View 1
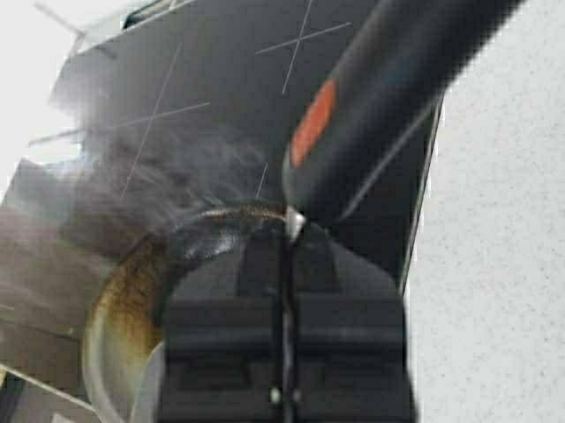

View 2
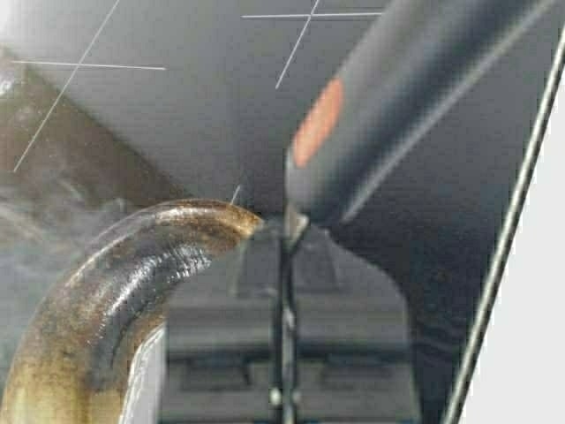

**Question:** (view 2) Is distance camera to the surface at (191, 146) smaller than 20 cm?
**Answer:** No.

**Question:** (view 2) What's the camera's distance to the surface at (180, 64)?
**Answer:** That's 39.2 cm.

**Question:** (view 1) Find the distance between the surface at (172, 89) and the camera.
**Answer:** It's roughly 61.6 cm from the lens.

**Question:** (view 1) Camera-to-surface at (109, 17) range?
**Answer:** I'd say 82.8 cm.

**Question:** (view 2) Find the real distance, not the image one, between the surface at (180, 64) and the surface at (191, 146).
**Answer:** Approximately 6.7 cm.

